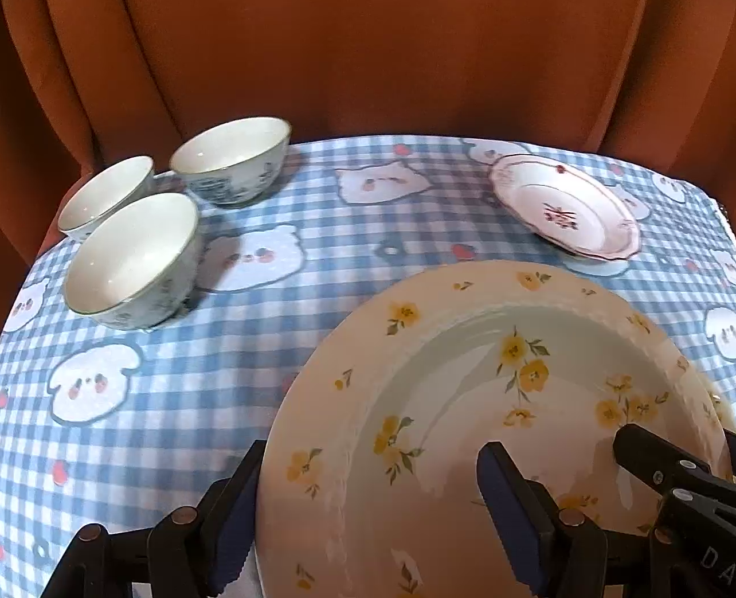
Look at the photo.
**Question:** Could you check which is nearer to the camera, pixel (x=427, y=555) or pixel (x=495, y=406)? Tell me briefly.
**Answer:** Looks like pixel (x=427, y=555).

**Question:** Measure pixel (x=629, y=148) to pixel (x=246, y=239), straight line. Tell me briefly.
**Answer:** Somewhere around 23 inches.

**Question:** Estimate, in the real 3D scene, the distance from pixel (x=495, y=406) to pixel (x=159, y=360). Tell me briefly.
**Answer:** Somewhere around 10 inches.

